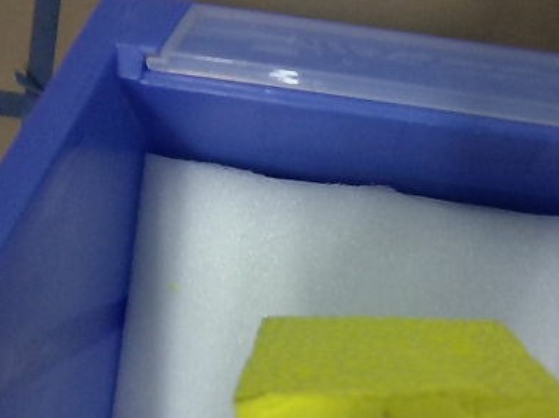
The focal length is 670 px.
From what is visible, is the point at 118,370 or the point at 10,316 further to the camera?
the point at 118,370

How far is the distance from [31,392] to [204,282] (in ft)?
0.251

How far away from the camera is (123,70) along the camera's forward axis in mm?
214

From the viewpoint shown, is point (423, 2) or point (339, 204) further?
point (423, 2)

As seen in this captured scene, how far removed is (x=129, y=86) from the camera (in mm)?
217

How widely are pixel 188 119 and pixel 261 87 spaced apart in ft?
0.102

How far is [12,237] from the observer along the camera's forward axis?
0.536ft

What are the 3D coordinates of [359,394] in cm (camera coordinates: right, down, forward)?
(1.3, 3.0, 10.6)

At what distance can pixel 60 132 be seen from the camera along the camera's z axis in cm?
18.6

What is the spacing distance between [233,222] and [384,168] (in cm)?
5.7

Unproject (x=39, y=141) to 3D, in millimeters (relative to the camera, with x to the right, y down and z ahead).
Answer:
(-63, -18, 183)

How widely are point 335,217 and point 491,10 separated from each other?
10.9cm

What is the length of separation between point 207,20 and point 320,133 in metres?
0.054

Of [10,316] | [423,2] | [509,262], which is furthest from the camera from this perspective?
[423,2]

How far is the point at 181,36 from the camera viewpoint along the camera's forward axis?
222 millimetres

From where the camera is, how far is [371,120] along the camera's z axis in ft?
0.686

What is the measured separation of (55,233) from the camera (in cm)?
18.5

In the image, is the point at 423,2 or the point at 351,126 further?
the point at 423,2

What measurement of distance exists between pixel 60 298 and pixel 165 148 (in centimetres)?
7.6

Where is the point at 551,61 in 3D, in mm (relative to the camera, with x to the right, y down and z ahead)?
(93, -51, 225)

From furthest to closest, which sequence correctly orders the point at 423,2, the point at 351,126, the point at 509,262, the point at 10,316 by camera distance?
the point at 423,2
the point at 509,262
the point at 351,126
the point at 10,316

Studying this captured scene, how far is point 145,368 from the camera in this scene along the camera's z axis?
0.246 meters

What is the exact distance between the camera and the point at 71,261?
197 mm
